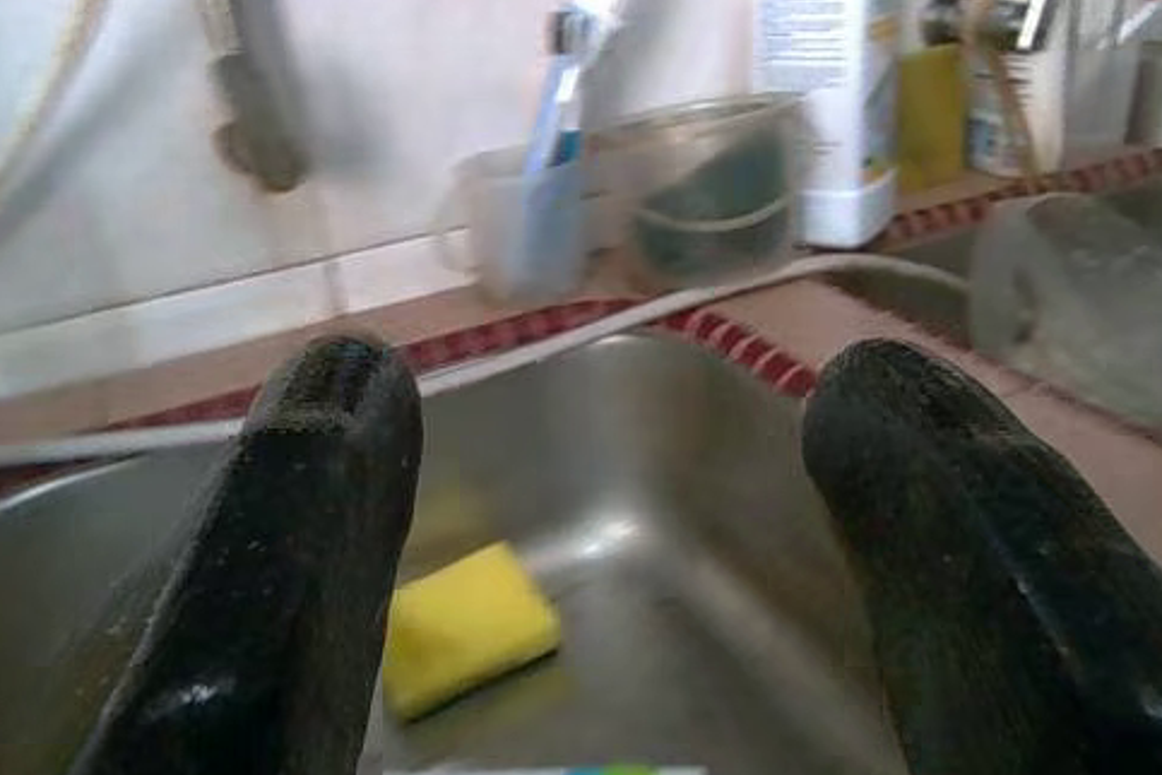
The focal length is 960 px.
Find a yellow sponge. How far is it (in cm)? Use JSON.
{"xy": [470, 624], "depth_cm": 50.1}
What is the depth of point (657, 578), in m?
0.539
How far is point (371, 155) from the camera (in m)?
0.544
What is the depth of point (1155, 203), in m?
0.685
